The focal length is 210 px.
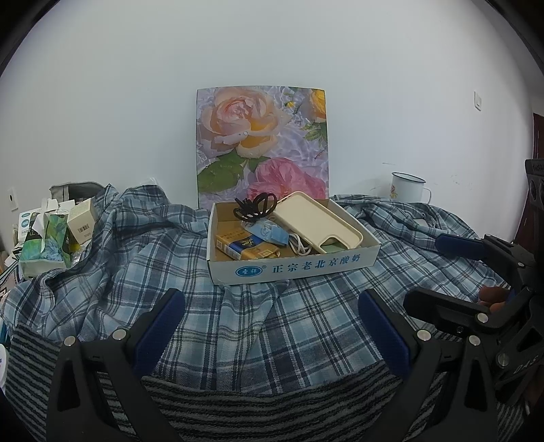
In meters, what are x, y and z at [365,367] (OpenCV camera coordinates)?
(0.086, 0.126, 0.147)

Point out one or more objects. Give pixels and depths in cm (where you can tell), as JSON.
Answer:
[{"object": "plaid shirt", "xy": [258, 316], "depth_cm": 19.5}, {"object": "striped towel", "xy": [237, 411]}]

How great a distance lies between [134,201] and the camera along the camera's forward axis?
33.8cm

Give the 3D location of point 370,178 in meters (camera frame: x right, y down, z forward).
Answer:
(0.296, -0.152, 0.564)

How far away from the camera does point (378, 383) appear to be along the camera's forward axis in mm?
118

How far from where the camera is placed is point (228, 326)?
0.601 ft

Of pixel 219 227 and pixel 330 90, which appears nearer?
pixel 219 227

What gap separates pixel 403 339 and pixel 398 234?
1.158ft

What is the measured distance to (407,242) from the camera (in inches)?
13.42

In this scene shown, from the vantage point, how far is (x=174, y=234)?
0.333m

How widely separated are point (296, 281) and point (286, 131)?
0.322 metres

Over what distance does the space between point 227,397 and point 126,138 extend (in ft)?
1.776

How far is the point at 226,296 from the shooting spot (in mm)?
219

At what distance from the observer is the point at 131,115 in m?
0.362

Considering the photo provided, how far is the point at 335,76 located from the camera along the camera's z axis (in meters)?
0.413

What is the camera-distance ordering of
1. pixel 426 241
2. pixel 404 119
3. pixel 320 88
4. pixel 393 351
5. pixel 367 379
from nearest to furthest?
pixel 393 351, pixel 367 379, pixel 426 241, pixel 320 88, pixel 404 119

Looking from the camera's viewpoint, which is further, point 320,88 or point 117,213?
point 320,88

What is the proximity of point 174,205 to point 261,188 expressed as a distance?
0.186 m
